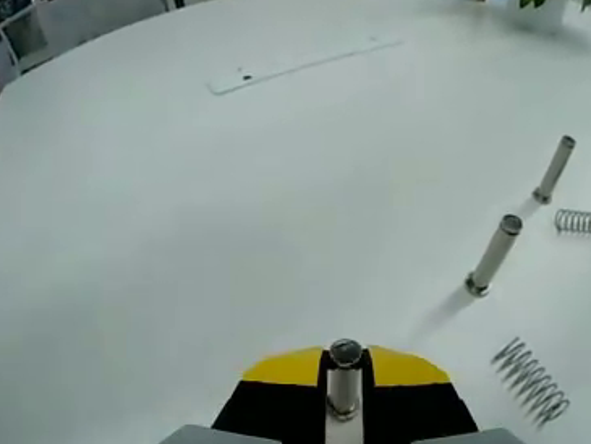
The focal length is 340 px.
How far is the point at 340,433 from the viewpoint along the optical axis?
0.14 metres

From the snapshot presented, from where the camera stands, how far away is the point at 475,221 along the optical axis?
0.22 metres

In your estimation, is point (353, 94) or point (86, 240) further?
point (353, 94)

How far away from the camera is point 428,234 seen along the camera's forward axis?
8.47 inches

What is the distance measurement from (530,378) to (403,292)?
0.09 m

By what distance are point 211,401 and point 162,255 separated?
10.7cm

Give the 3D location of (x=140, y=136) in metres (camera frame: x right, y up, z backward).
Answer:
(-0.169, 0.085, -0.332)

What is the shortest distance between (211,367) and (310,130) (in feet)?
0.72

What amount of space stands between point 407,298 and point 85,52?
2.819ft

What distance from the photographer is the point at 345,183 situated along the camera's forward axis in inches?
10.03

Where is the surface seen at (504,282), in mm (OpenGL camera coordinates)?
(127, -41, -181)

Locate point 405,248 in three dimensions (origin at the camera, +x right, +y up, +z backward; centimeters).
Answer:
(6.9, -1.8, -20.9)

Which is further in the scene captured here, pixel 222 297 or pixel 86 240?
pixel 86 240

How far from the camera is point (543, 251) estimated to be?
19.0 cm

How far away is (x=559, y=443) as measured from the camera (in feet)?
0.36

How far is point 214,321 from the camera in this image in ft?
0.62

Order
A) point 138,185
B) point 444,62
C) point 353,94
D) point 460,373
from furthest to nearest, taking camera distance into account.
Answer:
point 444,62
point 353,94
point 138,185
point 460,373

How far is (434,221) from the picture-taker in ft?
0.73

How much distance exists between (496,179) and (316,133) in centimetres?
16.3

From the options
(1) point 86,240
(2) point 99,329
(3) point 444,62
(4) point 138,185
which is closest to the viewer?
(2) point 99,329

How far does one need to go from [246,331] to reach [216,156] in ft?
0.54

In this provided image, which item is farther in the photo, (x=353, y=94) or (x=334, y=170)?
(x=353, y=94)

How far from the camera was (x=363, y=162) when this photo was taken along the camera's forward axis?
269 millimetres
